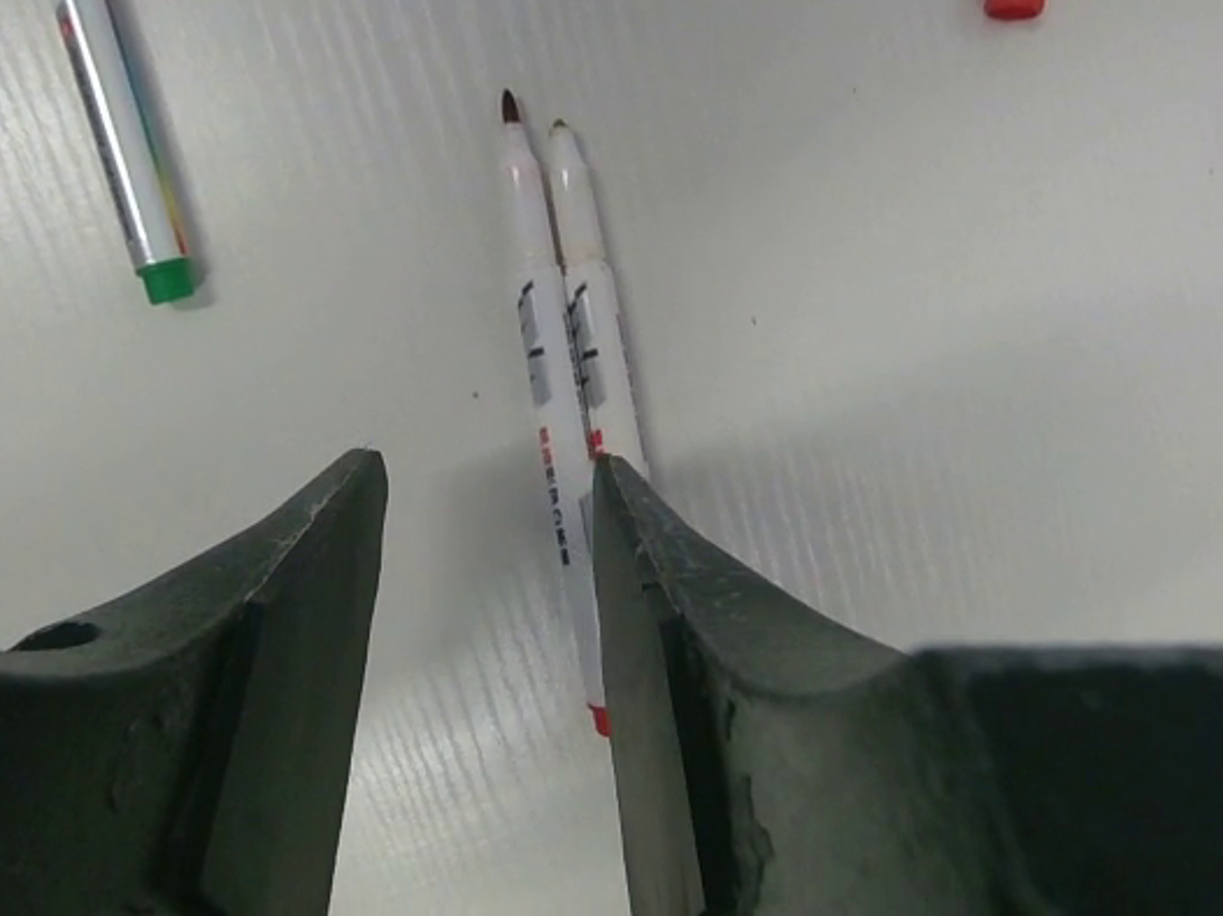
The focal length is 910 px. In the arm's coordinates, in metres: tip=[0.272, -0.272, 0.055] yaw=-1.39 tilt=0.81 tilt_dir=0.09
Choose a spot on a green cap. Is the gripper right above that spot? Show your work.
Green cap: pixel (168, 277)
Spot straight below the gripper: (514, 441)
Error right in the picture ~ -0.068 m
Error up in the picture ~ 0.034 m
Picture right, in the arm's axes = (cos(yaw), sin(yaw)) = (cos(-1.39), sin(-1.39)) = (0.180, -0.984)
Picture up, in the arm's axes = (-sin(yaw), cos(yaw)) = (0.984, 0.180)
Move = error right * picture right + error up * picture up = -0.068 * (0.180, -0.984) + 0.034 * (0.984, 0.180) = (0.021, 0.073) m
Target = tip + move = (0.272, -0.272) + (0.021, 0.073) = (0.293, -0.199) m
Length of the move = sqrt(0.021**2 + 0.073**2) = 0.076 m
Lined up (within 0.02 m)? 0.076 >= 0.02, so no
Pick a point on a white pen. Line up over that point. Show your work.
White pen: pixel (540, 282)
Spot straight below the gripper: (514, 441)
Error right in the picture ~ 0.005 m
Error up in the picture ~ 0.033 m
Picture right, in the arm's axes = (cos(yaw), sin(yaw)) = (cos(-1.39), sin(-1.39)) = (0.180, -0.984)
Picture up, in the arm's axes = (-sin(yaw), cos(yaw)) = (0.984, 0.180)
Move = error right * picture right + error up * picture up = 0.005 * (0.180, -0.984) + 0.033 * (0.984, 0.180) = (0.033, 0.001) m
Target = tip + move = (0.272, -0.272) + (0.033, 0.001) = (0.305, -0.271) m
Length of the move = sqrt(0.033**2 + 0.001**2) = 0.033 m
Lined up before moving (within 0.02 m)? 0.033 >= 0.02, so no
